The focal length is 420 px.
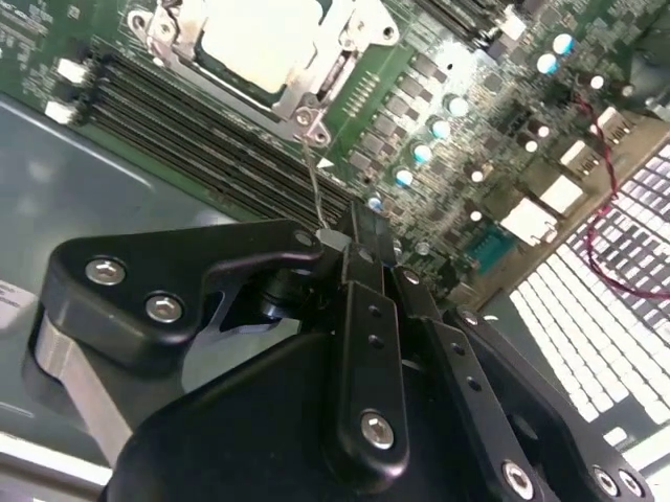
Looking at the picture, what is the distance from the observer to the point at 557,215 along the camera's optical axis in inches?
7.80

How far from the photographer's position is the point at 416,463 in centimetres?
6.8

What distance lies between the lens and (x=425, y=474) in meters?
0.07

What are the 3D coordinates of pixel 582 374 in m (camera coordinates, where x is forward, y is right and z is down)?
(0.154, 0.094, 0.047)

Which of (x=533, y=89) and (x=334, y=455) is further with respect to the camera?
(x=533, y=89)

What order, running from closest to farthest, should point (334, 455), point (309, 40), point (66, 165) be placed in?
point (334, 455)
point (309, 40)
point (66, 165)

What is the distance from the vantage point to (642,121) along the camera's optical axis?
185 millimetres

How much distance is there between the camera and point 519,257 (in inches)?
8.42

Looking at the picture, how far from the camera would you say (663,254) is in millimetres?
149

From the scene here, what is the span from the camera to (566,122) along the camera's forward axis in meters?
0.20

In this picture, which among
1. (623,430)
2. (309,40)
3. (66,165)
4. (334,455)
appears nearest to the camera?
(334,455)

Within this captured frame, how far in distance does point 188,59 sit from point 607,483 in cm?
20.5

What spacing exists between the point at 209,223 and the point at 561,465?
0.616ft

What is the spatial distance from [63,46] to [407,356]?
20.4cm

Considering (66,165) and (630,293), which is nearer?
(630,293)

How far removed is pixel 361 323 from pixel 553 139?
172 millimetres

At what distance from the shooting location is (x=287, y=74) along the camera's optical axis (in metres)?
0.19

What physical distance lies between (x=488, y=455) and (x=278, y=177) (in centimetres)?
17.5

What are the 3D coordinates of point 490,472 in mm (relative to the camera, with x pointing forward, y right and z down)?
(63, 24, 35)

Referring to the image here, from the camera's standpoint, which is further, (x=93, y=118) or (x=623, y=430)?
(x=93, y=118)

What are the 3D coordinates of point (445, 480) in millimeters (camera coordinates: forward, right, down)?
(67, 18, 38)

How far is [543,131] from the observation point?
194 mm
